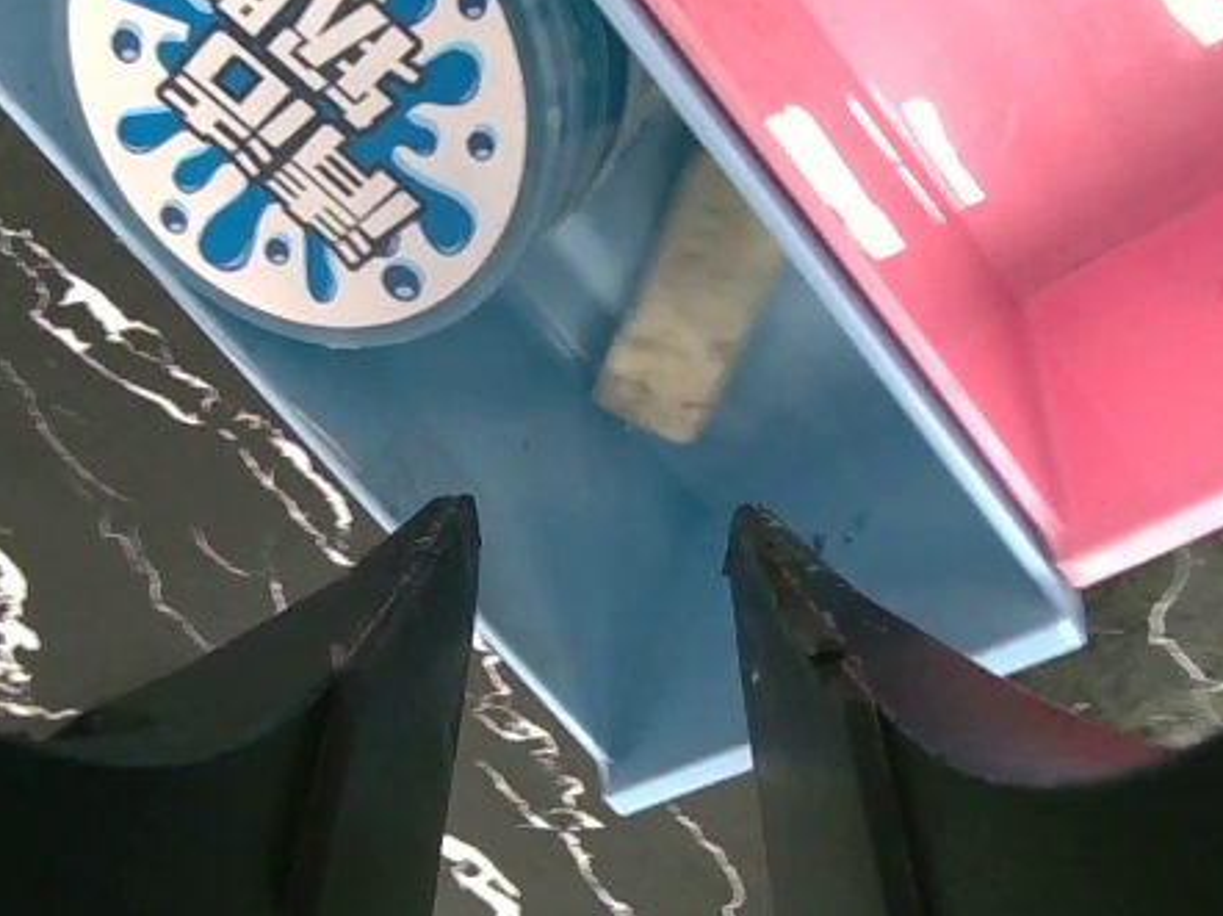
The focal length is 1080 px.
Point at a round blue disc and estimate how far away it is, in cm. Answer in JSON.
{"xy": [297, 92], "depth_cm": 12.3}
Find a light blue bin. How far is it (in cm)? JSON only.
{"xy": [477, 438], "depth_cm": 17.5}
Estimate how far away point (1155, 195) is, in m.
0.175
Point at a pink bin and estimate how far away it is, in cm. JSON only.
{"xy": [975, 37], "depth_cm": 17.1}
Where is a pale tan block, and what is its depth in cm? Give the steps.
Location: (684, 327)
Opposite edges: (646, 279), (753, 325)
Size in pixels = sqrt((753 - 646)**2 + (325 - 279)**2) = 116 px
True size ~ 2.0 cm
Depth = focal length * true size / size in pixels = 1080 * 2.0 / 116 = 18.6 cm
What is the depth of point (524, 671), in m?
0.158
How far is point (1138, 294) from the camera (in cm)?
16.4
